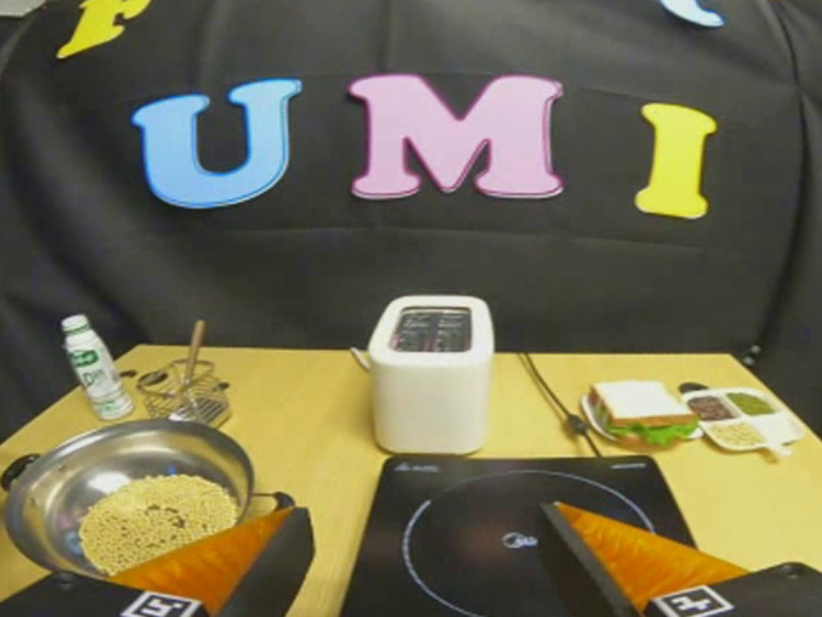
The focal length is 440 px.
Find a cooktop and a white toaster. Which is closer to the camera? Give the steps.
Cooktop: at (493, 591), depth ≈ 27.0 cm
White toaster: at (431, 377), depth ≈ 41.8 cm
Depths: 27.0 < 41.8
Closer: cooktop
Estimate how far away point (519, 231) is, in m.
0.759
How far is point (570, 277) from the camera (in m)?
0.800
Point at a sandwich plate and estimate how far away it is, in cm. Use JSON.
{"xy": [643, 408], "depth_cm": 47.9}
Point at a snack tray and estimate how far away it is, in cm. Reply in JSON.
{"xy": [748, 410], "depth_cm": 50.4}
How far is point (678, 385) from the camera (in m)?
0.610
